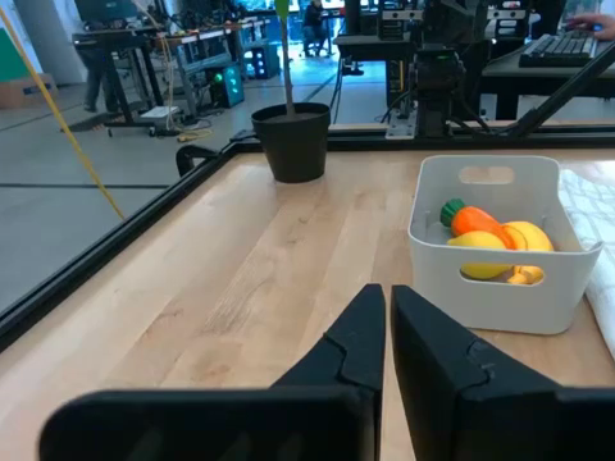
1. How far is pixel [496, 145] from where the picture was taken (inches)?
26.0 inches.
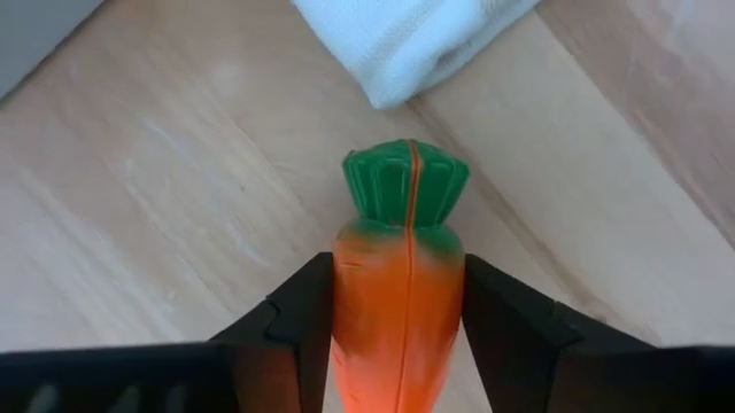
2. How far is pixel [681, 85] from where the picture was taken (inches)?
4.2 inches.
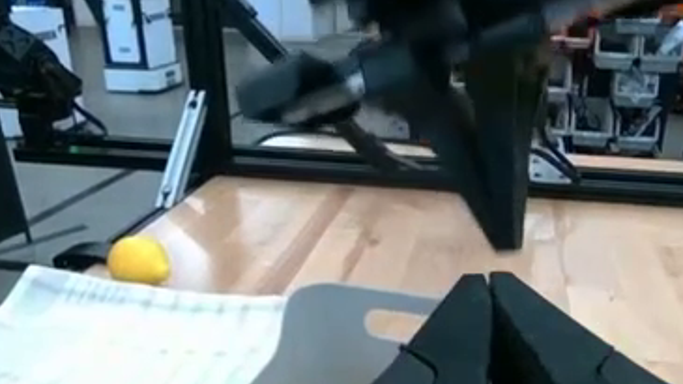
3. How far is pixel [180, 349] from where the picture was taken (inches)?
16.8 inches.
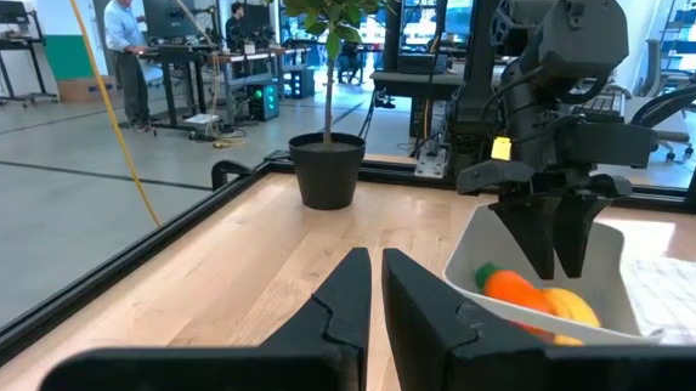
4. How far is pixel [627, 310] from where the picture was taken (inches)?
12.2 inches.
